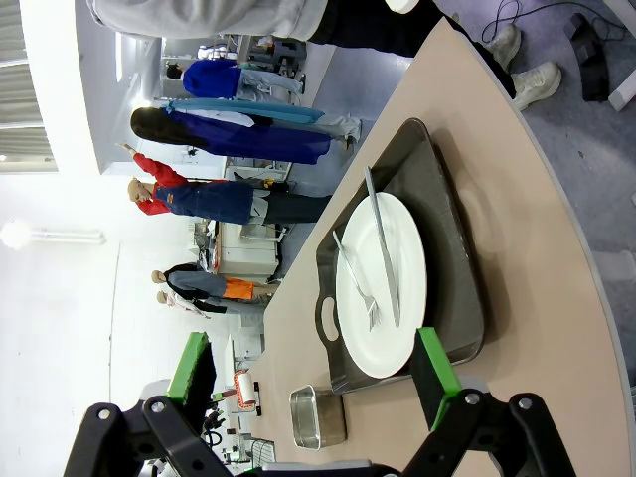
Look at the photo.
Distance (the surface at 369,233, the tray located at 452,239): 0.2 metres
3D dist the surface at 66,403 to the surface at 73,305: 1.4 metres
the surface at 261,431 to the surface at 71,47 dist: 3.6 metres
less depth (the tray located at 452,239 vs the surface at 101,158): the tray located at 452,239
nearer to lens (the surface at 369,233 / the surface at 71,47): the surface at 369,233
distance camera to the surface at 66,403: 3.6 metres
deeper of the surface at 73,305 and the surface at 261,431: the surface at 73,305
